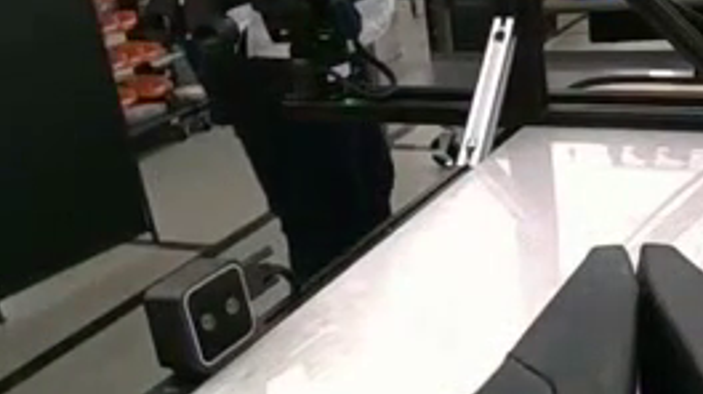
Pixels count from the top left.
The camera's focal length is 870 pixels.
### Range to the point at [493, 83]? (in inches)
30.4 inches

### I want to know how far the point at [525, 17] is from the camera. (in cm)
77.3 centimetres

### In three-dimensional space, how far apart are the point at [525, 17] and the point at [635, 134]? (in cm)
14.7 centimetres

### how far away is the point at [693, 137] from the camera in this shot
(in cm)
72.9 centimetres

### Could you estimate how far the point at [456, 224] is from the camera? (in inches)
25.5 inches

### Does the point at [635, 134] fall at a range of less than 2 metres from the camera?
yes

